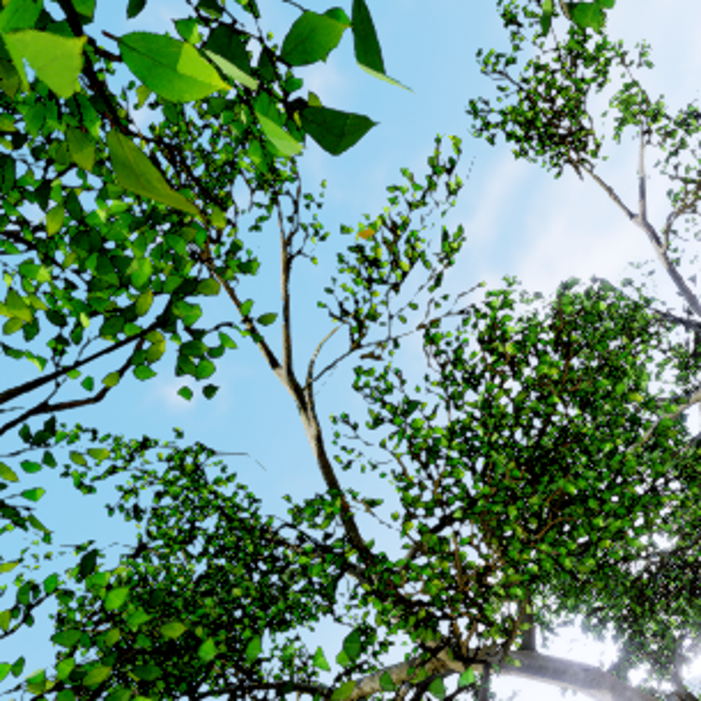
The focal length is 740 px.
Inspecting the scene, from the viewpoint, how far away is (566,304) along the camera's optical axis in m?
7.03

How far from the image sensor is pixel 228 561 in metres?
10.3

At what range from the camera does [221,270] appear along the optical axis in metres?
4.92

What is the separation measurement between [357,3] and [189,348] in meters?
2.55

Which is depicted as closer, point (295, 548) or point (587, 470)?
point (587, 470)

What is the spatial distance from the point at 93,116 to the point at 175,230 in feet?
4.89

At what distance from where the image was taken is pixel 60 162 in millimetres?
3069

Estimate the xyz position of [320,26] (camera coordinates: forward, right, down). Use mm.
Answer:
(1313, -43, -504)

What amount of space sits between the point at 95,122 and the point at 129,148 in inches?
103

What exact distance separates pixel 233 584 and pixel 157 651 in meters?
1.21

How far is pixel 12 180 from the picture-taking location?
2.92m

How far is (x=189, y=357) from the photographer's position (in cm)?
365

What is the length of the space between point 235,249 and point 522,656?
6.89m

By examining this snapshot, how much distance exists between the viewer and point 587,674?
28.2 feet

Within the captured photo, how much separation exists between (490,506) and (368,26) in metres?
5.92

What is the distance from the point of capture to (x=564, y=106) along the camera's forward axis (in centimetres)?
1621

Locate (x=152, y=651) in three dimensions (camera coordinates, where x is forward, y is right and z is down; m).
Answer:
(8.33, -2.34, 3.61)

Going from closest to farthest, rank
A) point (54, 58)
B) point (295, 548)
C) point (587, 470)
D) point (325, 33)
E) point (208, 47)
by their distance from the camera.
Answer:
1. point (54, 58)
2. point (208, 47)
3. point (325, 33)
4. point (587, 470)
5. point (295, 548)

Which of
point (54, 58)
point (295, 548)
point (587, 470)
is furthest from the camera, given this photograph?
point (295, 548)

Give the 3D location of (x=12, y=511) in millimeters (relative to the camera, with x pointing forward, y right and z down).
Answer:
(3739, -1712, 850)

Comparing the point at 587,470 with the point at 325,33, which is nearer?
the point at 325,33

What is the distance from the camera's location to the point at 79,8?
7.88 feet
